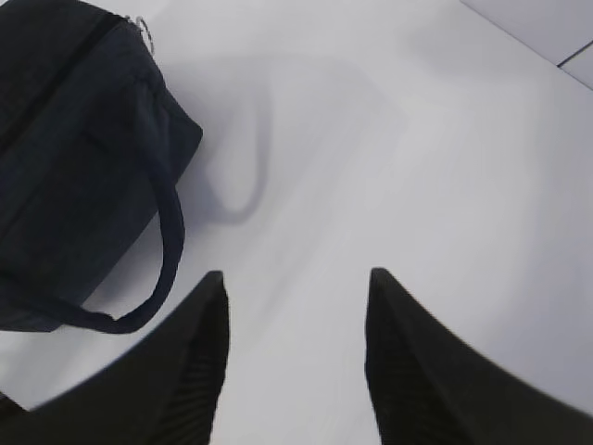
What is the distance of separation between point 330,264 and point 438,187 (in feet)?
0.45

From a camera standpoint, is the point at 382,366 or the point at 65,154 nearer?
the point at 382,366

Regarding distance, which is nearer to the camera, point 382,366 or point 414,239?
point 382,366

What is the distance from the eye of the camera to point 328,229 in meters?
0.45

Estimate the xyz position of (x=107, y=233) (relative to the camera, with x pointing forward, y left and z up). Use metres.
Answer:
(0.358, 0.149, -0.022)

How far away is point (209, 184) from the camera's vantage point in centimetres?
44.9

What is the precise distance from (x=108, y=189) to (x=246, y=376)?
21.6cm

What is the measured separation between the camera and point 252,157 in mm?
455

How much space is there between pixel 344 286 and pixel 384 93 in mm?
203

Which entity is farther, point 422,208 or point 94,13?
point 422,208

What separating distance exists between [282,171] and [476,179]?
0.654 feet

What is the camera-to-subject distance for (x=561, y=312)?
453mm

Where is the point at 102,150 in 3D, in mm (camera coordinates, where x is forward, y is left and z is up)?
(301, 129, 36)

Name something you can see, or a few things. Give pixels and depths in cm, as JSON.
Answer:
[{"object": "bag", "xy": [75, 158], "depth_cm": 28.3}]

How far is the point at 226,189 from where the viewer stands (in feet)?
1.48

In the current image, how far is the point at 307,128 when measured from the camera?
46.3 centimetres

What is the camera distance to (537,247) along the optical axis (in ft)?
1.51

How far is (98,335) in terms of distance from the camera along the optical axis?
42.2 centimetres
